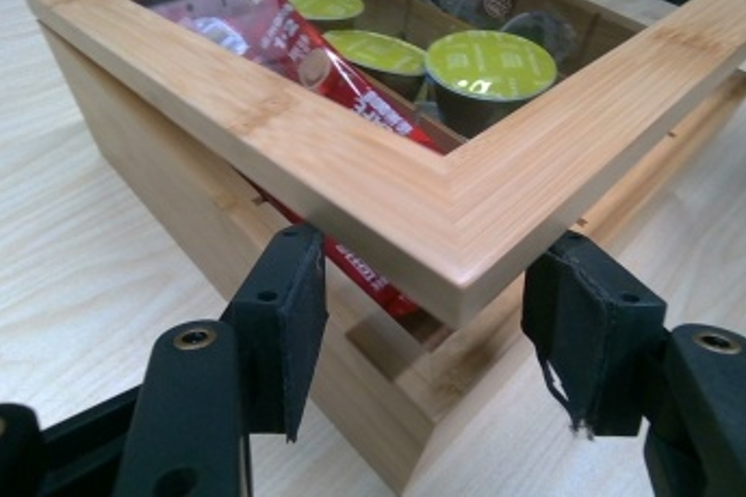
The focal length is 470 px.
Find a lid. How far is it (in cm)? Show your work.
Position in the image: (484, 64)
Edge pixels: (426, 65), (554, 65)
Apparent size = 554 - 426 = 128 px
Real size ≈ 5.2 cm
Distance = focal length × real size / apparent size = 470 × 5.2 / 128 = 19.1 cm
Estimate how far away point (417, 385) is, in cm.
10.8
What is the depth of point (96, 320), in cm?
19.1
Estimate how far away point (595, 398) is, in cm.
7.3
